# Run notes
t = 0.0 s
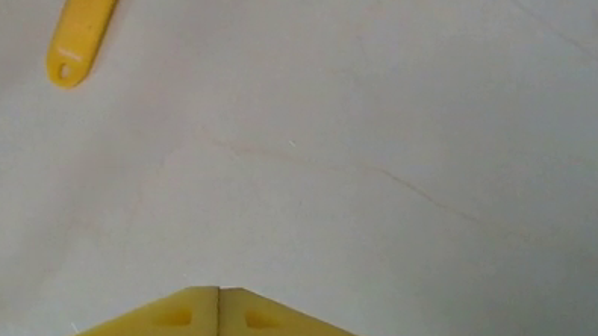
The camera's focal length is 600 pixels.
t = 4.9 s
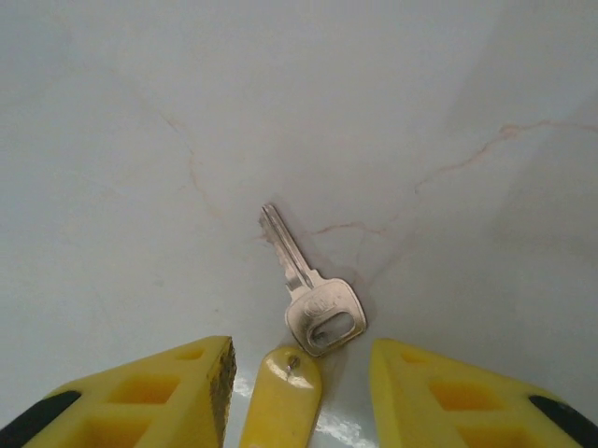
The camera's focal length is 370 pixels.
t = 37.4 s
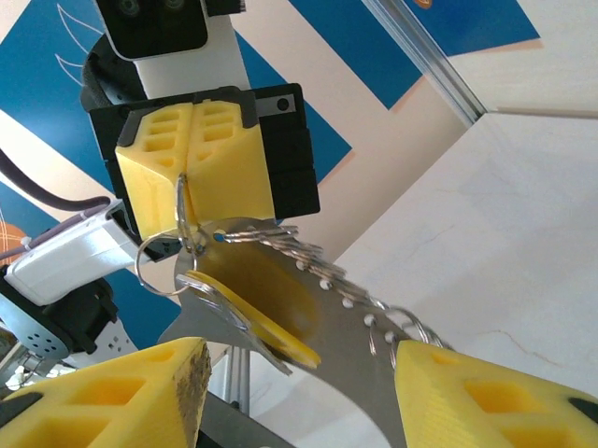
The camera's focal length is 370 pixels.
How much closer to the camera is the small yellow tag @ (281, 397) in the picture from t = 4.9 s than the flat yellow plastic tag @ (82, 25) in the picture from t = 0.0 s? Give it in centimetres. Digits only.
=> 9.2
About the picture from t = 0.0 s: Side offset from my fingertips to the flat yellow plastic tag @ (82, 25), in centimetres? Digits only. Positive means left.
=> 4.8
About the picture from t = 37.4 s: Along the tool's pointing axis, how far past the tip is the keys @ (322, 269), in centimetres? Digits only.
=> 2.3
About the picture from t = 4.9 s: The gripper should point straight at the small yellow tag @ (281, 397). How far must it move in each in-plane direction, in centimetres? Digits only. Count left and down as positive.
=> 0.6, 2.8
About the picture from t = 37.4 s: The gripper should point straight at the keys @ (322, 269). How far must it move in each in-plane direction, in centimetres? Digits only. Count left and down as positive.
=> -0.6, -1.1
